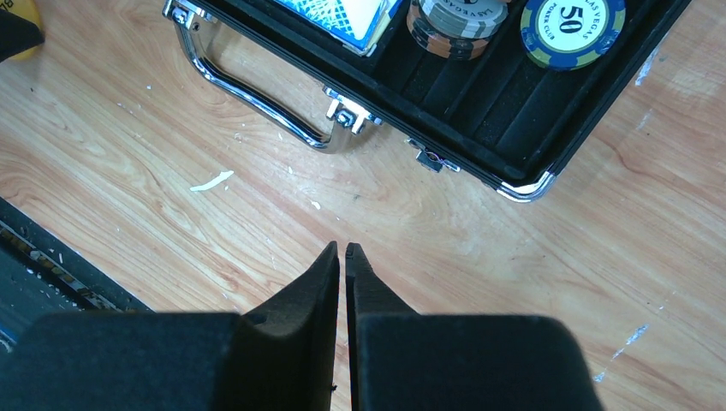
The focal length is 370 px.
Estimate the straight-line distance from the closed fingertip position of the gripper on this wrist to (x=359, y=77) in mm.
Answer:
77

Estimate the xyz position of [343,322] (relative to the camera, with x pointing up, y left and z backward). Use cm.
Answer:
(-7.6, 1.0, -23.5)

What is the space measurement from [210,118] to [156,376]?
22.4 centimetres

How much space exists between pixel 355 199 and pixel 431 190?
0.04m

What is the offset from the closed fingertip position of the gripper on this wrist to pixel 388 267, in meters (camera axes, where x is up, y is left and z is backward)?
(-0.019, -0.023, -0.073)

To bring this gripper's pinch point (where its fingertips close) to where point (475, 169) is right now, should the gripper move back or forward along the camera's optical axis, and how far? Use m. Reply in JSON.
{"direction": "forward", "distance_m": 0.019}

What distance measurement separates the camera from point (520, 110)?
0.18 metres

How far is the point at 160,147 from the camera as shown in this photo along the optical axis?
0.792 feet

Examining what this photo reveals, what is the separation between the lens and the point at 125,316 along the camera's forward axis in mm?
34

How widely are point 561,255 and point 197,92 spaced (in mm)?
235

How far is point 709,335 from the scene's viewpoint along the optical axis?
0.19 meters

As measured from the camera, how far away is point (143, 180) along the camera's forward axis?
0.816ft

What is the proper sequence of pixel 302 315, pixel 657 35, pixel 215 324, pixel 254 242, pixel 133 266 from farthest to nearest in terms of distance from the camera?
pixel 133 266 → pixel 254 242 → pixel 657 35 → pixel 302 315 → pixel 215 324

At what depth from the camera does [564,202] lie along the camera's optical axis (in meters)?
0.20

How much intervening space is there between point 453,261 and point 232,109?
0.16m

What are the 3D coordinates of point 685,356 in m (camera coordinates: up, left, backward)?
(-0.082, -0.173, -0.195)

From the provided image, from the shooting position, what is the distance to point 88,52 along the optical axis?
24.1cm

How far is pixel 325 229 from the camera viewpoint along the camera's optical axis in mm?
226

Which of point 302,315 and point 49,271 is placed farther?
point 49,271

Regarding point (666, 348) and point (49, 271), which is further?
point (49, 271)

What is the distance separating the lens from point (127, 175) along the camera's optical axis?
0.25m

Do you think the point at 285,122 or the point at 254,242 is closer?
the point at 285,122

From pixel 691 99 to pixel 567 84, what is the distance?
0.212ft

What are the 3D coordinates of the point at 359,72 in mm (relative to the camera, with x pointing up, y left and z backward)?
(58, 0, -163)

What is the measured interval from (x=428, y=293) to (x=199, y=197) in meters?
0.16

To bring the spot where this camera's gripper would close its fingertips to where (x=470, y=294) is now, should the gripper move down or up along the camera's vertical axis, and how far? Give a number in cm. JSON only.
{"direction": "down", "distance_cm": 3.3}

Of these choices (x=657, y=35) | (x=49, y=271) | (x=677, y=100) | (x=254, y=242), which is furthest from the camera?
(x=49, y=271)
